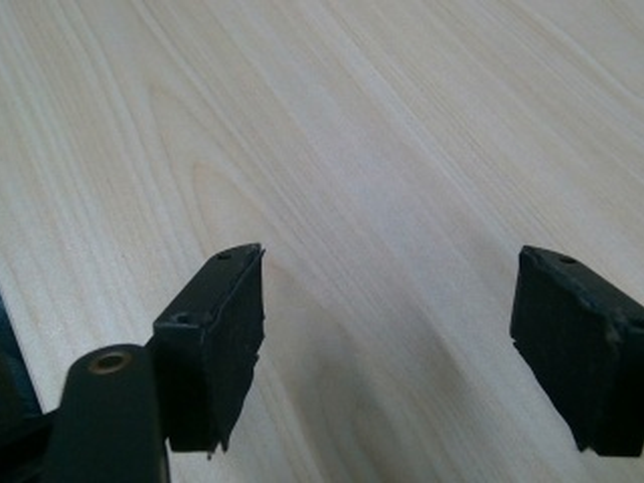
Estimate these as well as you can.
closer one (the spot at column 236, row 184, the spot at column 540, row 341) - The spot at column 540, row 341
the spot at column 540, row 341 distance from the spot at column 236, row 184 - 4.1 inches
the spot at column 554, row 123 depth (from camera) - 6.3 inches
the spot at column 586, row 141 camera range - 6.2 inches
